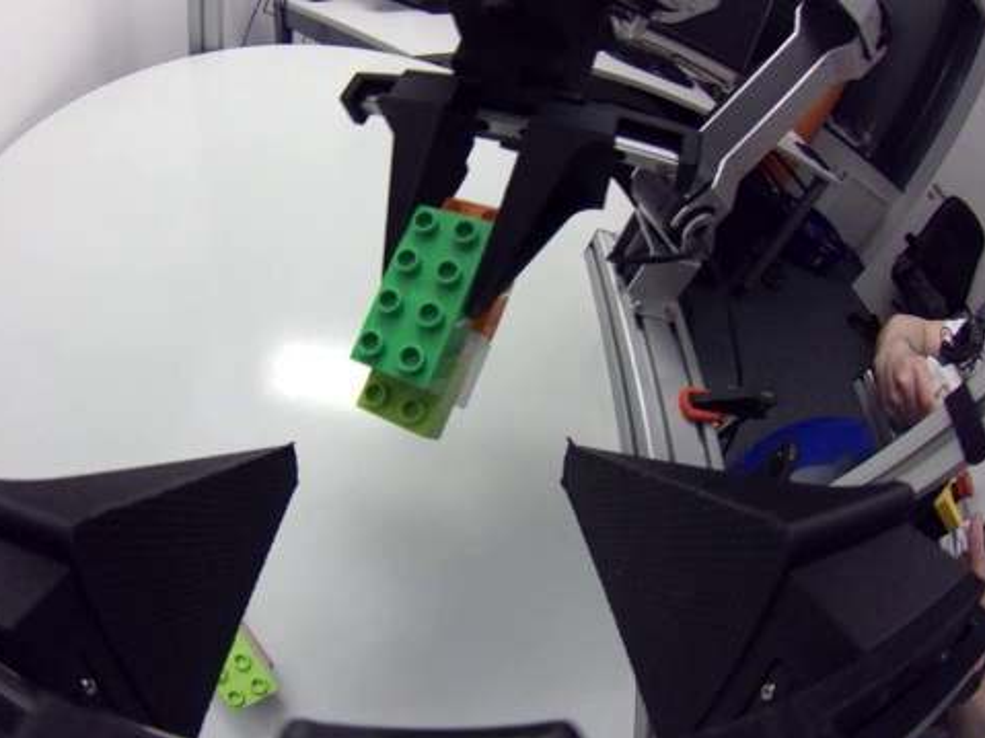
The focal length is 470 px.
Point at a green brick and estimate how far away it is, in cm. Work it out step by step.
Position in the image: (414, 329)
Edges: (394, 380), (460, 215)
Size in the image = sqrt((460 - 394)^2 + (380 - 215)^2) = 178 px
Real size: about 6.1 cm
Distance from the camera = focal length * real size / size in the image = 470 * 6.1 / 178 = 16.1 cm
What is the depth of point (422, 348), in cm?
15.5
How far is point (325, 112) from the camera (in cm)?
60.0
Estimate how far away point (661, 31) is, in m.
1.633
